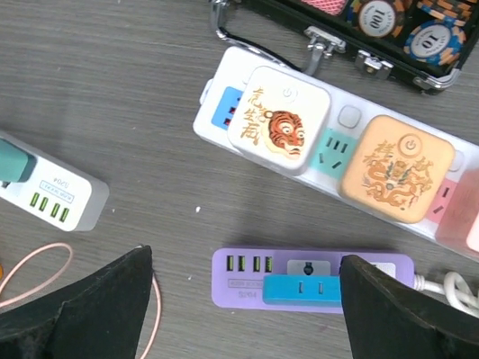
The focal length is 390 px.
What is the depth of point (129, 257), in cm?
13.3
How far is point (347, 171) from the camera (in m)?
0.25
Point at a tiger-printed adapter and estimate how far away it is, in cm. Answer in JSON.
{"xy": [282, 120], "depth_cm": 25.2}
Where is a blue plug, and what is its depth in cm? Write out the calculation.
Pixel: (302, 288)
Edge pixels: (301, 305), (302, 276)
Span in the image = sqrt((302 - 301)**2 + (305 - 276)**2) = 29 px
True span ~ 1.9 cm
Distance = focal length * true span / span in the image = 390 * 1.9 / 29 = 25.6 cm
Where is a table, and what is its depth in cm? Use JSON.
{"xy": [94, 81], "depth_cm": 36.5}
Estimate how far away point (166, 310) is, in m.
0.35
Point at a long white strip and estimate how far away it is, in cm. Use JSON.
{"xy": [349, 118], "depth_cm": 30.3}
